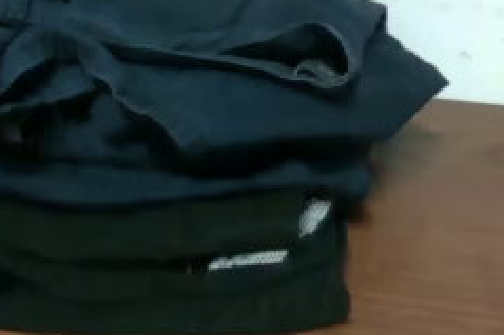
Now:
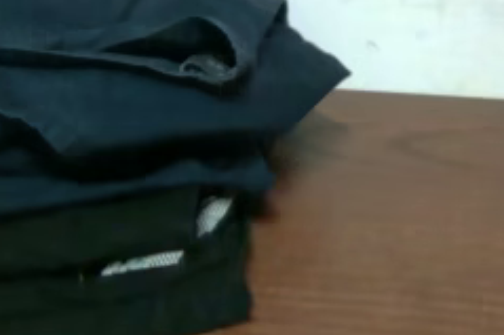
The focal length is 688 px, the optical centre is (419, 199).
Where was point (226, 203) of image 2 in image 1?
[326, 205]
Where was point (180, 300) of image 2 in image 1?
[282, 298]
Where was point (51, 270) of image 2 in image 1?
[163, 261]
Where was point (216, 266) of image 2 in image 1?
[318, 267]
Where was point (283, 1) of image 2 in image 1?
[384, 9]
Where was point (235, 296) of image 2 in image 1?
[334, 297]
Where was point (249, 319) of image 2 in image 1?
[347, 321]
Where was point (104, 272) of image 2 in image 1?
[211, 266]
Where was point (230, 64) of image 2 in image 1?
[341, 70]
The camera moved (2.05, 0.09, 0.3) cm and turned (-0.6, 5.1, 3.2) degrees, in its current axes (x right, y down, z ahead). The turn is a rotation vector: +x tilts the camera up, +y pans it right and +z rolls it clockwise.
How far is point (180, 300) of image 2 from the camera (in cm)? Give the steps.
Same point in image 1: (282, 298)
Lens distortion: small
Corrected for the turn = (282, 298) rotated by (0.6, -5.1, -3.2) degrees = (223, 302)
Parallax in x = 223 - 180 = 43 px
Pixels from centre = 223 - 419 = -196 px
Depth = (focal length * move right - pixels from centre * move ahead) / parallax = (688 * 2.05 - (-196) * 0.3) / 43 = (1410.4 - (-58.8)) / 43 = 1469.2 / 43 = 34.2 cm
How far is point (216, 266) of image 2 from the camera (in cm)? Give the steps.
Same point in image 1: (318, 267)
Lens distortion: small
Corrected for the turn = (318, 267) rotated by (0.6, -5.1, -3.2) degrees = (258, 268)
Parallax in x = 258 - 216 = 42 px
Pixels from centre = 258 - 419 = -161 px
Depth = (focal length * move right - pixels from centre * move ahead) / parallax = (688 * 2.05 - (-161) * 0.3) / 42 = (1410.4 - (-48.3)) / 42 = 1458.7 / 42 = 34.7 cm
